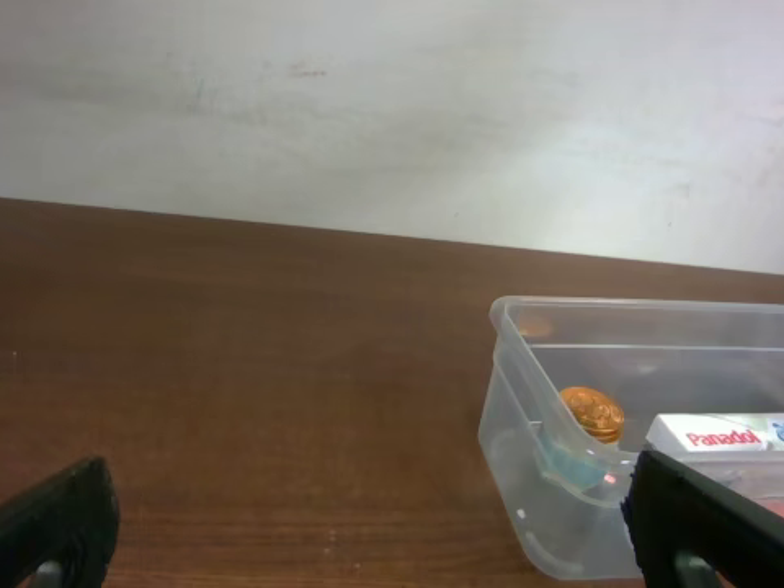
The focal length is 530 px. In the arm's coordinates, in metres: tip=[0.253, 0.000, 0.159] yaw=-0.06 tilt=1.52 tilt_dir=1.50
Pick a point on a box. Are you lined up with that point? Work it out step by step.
Box: at (675, 356)
Spot straight below the gripper: below the picture
Error right in the picture ≈ 0.225 m
Error up in the picture ≈ 0.233 m
Picture right, in the arm's axes = (cos(yaw), sin(yaw)) = (cos(-0.06), sin(-0.06)) = (0.998, -0.060)
Picture up, in the arm's axes = (-sin(yaw), cos(yaw)) = (0.060, 0.998)
Move = error right * picture right + error up * picture up = 0.225 * (0.998, -0.060) + 0.233 * (0.060, 0.998) = (0.239, 0.219) m
Target = tip + move = (0.253, 0.000) + (0.239, 0.219) = (0.492, 0.219) m
Length of the move = sqrt(0.239^2 + 0.219^2) = 0.324 m
Lined up (within 0.02 m)? 0.324 >= 0.02, so no
